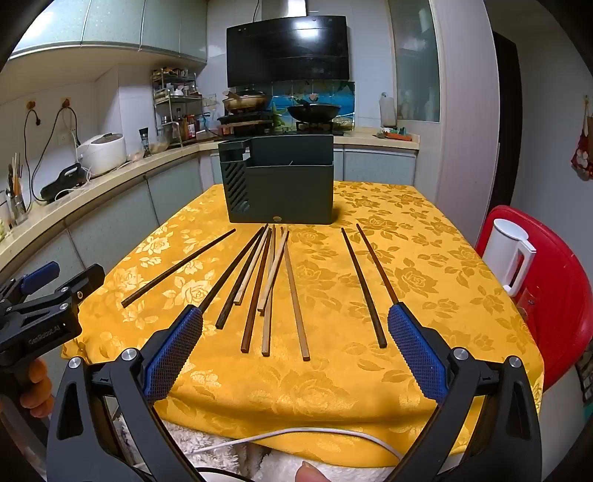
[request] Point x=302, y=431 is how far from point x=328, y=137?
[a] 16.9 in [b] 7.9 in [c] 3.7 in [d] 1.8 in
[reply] [a] 16.9 in
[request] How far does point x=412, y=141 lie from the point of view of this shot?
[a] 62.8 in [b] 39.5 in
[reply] [b] 39.5 in
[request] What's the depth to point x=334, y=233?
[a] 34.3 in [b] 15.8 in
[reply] [b] 15.8 in
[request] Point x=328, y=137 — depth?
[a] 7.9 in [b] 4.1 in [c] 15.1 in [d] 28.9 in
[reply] [c] 15.1 in
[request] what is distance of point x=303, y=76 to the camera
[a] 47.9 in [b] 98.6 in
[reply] [a] 47.9 in
